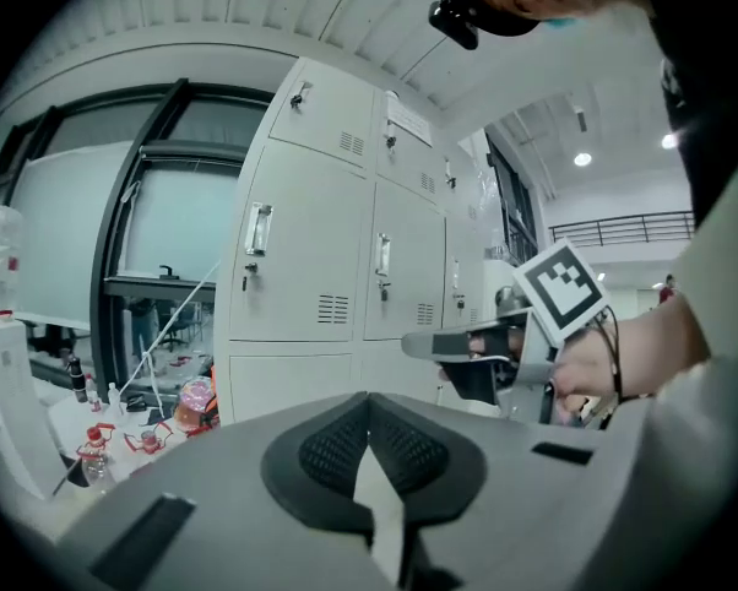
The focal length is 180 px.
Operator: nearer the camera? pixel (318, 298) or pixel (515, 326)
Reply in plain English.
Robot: It's pixel (515, 326).
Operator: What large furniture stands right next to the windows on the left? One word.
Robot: Lockers
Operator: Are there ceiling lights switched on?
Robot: Yes, there are ceiling lights on at the upper right.
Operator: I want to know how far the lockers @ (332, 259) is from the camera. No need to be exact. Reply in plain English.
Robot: It's roughly 40 centimetres from the lens.
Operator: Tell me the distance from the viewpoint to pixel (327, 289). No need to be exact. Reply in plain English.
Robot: I'd say 40 centimetres.
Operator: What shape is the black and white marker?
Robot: Square
